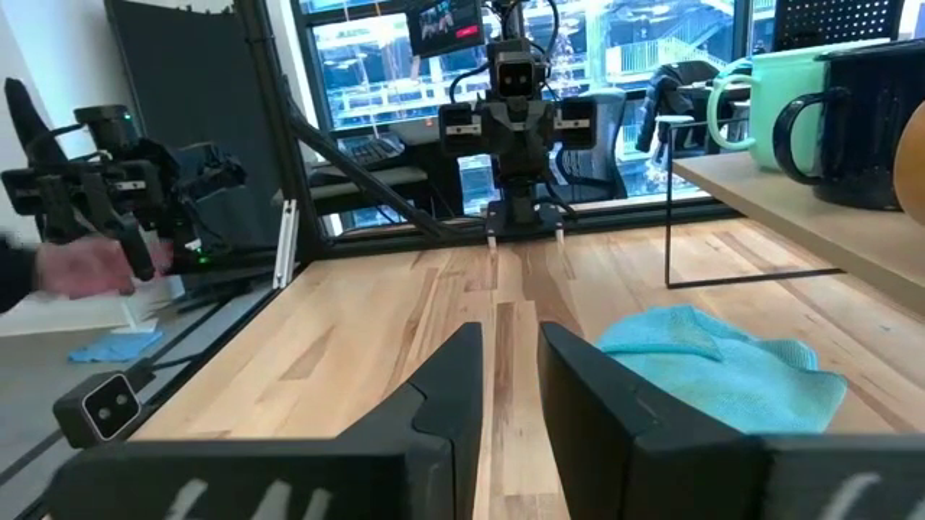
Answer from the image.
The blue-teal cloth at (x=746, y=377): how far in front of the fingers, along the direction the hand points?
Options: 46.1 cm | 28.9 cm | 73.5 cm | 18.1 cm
18.1 cm

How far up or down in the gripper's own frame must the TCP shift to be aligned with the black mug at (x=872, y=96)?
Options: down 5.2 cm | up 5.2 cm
up 5.2 cm

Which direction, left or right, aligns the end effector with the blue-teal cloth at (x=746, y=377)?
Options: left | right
right

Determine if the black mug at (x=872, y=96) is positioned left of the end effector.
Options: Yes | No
No

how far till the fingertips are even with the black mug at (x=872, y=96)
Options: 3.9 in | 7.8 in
7.8 in

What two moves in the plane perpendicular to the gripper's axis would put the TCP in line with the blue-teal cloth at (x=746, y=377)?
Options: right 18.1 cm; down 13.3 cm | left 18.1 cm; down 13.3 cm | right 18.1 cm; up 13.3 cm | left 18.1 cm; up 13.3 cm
right 18.1 cm; down 13.3 cm

